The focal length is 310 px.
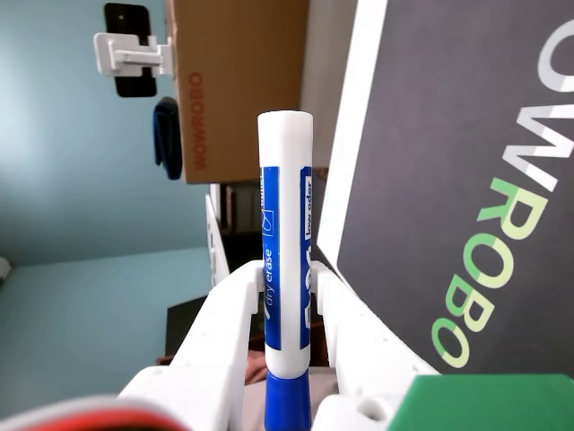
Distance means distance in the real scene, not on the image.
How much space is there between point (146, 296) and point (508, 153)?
2432 millimetres

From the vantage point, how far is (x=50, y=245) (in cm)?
232.3

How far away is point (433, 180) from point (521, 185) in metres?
0.07

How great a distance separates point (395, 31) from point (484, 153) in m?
0.14

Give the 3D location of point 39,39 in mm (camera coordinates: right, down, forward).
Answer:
(-1346, -992, 1674)

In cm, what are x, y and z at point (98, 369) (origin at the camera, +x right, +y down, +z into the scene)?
(-108.5, 86.8, 180.5)

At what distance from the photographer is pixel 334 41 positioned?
0.37m

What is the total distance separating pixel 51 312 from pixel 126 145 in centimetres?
123.2

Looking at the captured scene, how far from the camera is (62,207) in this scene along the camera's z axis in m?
2.20

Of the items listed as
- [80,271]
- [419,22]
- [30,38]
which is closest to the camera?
[419,22]

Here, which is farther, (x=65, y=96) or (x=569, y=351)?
(x=65, y=96)

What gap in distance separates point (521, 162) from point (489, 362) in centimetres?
12.7

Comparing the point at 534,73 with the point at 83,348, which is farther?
the point at 83,348

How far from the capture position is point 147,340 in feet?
6.48

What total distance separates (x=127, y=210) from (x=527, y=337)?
252.7 centimetres

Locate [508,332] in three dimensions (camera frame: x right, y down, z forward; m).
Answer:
(0.134, 0.068, 0.187)

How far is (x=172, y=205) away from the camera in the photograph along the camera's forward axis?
94.44 inches

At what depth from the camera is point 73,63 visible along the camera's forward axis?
69.99 inches

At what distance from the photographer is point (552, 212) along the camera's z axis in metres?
0.16

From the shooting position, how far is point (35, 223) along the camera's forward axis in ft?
7.24

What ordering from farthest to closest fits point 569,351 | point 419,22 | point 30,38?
point 30,38 > point 419,22 > point 569,351

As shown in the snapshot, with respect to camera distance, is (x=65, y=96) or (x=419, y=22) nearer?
(x=419, y=22)

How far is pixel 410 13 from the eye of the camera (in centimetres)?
24.2
